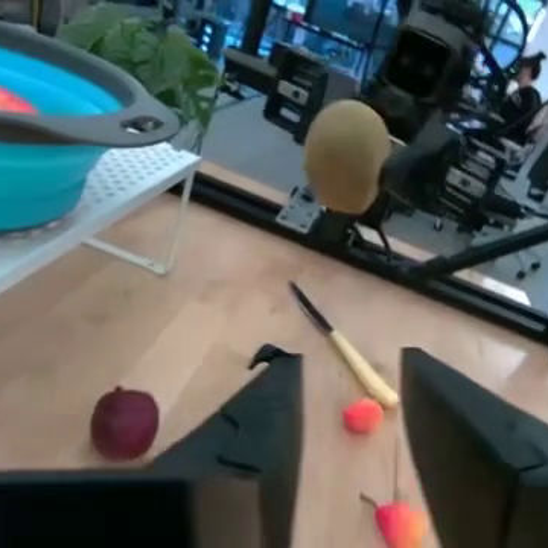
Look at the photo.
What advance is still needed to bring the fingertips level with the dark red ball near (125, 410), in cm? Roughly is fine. 18
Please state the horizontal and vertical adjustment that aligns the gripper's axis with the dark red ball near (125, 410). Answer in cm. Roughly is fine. 13 to the left, then 13 down
